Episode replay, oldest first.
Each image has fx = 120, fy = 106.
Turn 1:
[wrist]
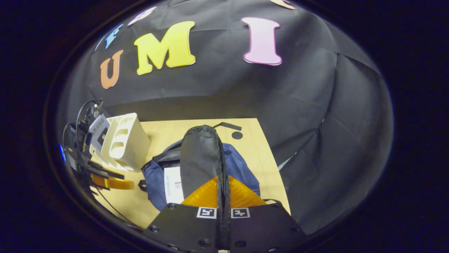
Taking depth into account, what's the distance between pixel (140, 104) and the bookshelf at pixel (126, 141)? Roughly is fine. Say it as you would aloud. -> Thirty-seven centimetres.
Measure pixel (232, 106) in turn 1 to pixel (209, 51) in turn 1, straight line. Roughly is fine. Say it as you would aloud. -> Thirty-six centimetres.
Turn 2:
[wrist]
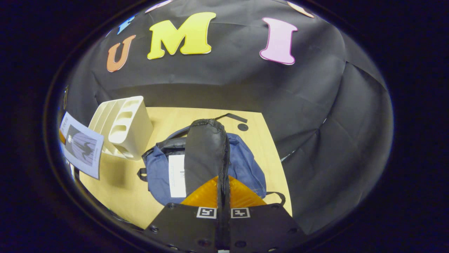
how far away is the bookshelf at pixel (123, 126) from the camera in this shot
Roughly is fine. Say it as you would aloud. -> Thirty-three centimetres.
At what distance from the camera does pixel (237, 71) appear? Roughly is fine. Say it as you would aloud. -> Forty-six centimetres.
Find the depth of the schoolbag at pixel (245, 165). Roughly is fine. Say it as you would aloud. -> Thirty-nine centimetres.
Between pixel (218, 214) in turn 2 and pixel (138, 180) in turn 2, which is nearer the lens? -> Pixel (218, 214) in turn 2.
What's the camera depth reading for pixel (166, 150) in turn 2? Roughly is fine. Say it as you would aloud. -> Forty-one centimetres.
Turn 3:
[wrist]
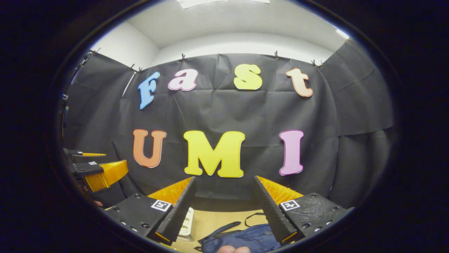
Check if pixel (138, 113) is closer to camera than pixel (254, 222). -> No.
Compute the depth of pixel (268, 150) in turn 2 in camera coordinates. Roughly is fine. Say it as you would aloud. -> Fifty centimetres.
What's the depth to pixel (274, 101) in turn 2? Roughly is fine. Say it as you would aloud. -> Fifty-eight centimetres.
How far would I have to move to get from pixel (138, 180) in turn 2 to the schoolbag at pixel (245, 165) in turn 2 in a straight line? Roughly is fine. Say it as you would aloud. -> Forty-three centimetres.
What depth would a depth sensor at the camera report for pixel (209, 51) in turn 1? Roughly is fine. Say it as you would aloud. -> Thirty-seven centimetres.
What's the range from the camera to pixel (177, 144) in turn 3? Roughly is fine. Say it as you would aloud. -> Sixty-eight centimetres.
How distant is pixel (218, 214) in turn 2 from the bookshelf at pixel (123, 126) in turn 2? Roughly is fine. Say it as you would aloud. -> Forty-nine centimetres.
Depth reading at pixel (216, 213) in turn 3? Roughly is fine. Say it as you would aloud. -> Sixty-five centimetres.
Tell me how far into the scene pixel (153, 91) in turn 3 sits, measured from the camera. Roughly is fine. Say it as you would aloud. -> Seventy-five centimetres.
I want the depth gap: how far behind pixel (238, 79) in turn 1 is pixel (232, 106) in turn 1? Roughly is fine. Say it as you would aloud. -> Fourteen centimetres.
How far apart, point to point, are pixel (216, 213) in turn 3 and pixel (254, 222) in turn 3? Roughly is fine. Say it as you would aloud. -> Twenty-eight centimetres.
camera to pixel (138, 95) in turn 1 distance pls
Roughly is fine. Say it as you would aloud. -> Fifty-three centimetres.
